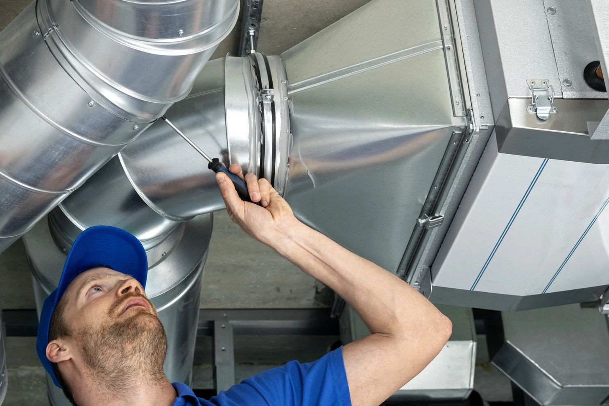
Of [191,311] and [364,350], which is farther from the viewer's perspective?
[191,311]

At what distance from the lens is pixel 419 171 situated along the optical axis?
5.87 feet

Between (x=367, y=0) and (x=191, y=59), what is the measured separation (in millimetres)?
765

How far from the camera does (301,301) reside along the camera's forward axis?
3.23 meters

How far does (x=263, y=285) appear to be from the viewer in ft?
10.2

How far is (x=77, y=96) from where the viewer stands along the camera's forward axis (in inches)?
56.5

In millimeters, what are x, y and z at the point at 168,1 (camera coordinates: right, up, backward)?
(-194, 286, -1282)

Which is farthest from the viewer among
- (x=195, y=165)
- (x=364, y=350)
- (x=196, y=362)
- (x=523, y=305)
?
(x=196, y=362)

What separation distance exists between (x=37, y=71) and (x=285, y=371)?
64 cm

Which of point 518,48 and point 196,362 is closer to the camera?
point 518,48

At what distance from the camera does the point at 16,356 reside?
3.42 meters

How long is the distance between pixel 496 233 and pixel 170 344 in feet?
3.09

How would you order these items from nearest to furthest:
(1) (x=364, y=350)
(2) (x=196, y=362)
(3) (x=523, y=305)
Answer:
(1) (x=364, y=350), (3) (x=523, y=305), (2) (x=196, y=362)

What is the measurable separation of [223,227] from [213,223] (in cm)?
14

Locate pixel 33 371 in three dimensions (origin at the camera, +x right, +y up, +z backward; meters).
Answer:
(-1.06, -0.66, -3.51)

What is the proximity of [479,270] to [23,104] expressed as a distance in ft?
3.47

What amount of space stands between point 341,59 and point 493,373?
2.33 meters

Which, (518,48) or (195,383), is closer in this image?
(518,48)

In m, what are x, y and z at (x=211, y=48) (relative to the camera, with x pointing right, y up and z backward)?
(-0.15, 0.24, -1.43)

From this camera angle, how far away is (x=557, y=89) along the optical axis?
1.69 metres

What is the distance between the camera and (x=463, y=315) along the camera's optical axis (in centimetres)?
297

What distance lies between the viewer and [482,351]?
12.3ft

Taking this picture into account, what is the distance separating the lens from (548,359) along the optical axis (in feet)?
9.31
